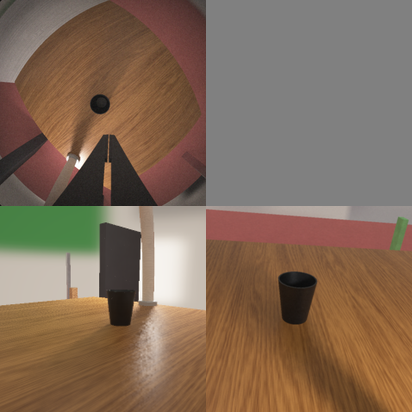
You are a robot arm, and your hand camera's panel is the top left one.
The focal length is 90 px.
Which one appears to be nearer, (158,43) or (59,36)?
(158,43)

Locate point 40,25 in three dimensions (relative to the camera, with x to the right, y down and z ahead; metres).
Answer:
(-0.379, -0.451, 0.327)

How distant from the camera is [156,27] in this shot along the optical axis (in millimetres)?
1017

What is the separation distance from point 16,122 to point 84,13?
2147mm

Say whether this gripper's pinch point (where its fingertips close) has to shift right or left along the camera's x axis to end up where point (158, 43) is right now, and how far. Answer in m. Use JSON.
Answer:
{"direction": "right", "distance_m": 0.329}

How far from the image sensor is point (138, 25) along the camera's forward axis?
418mm

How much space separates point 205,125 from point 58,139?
8.454 ft

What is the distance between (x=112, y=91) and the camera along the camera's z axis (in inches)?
18.33

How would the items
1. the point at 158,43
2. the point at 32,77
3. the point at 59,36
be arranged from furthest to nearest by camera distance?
the point at 32,77
the point at 59,36
the point at 158,43

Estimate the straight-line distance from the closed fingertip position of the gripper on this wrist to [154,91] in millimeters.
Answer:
465

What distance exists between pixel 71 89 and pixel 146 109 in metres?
0.416

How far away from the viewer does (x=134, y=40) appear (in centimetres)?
43.2

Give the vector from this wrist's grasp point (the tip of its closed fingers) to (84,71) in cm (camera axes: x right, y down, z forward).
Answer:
(-10.3, -20.0, 37.7)

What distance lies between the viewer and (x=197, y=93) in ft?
3.499

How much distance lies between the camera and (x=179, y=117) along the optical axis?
455 millimetres

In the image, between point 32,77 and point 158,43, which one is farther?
point 32,77

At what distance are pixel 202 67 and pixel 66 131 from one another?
97.29 inches

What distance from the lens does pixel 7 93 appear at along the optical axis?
1275 mm

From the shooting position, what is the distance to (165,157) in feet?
3.958

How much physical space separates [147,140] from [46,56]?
0.816 meters

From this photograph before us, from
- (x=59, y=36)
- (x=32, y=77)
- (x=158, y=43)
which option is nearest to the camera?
(x=158, y=43)

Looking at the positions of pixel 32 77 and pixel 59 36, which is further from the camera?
pixel 32 77

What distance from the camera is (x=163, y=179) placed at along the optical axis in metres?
1.262

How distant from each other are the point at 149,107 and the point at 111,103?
211 mm

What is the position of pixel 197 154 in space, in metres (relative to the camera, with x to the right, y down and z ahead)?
(2.314, 1.312, 1.168)

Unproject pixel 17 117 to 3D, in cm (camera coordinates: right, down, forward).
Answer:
(-172.7, 29.1, 129.9)
